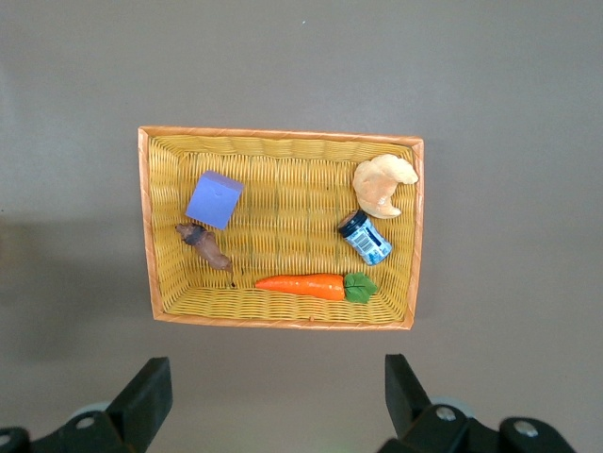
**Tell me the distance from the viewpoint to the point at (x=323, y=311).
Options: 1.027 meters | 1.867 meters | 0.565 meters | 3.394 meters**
0.565 meters

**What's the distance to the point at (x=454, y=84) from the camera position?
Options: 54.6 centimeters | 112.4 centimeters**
54.6 centimeters

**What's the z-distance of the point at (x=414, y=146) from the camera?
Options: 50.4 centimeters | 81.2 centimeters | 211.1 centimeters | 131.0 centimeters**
50.4 centimeters

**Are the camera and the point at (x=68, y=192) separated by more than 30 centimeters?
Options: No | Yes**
Yes

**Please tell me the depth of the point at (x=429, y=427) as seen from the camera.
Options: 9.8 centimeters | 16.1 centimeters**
9.8 centimeters

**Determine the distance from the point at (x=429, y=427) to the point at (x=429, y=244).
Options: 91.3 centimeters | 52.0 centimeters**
52.0 centimeters

